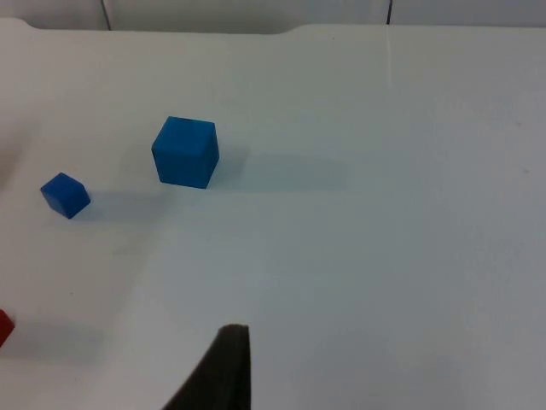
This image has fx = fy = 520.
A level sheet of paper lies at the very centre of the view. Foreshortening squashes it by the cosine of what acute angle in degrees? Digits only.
42

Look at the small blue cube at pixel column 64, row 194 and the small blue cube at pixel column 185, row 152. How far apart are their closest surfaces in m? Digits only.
0.069

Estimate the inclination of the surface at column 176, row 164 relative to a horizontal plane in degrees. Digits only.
87

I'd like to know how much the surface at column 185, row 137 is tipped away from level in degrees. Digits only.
1

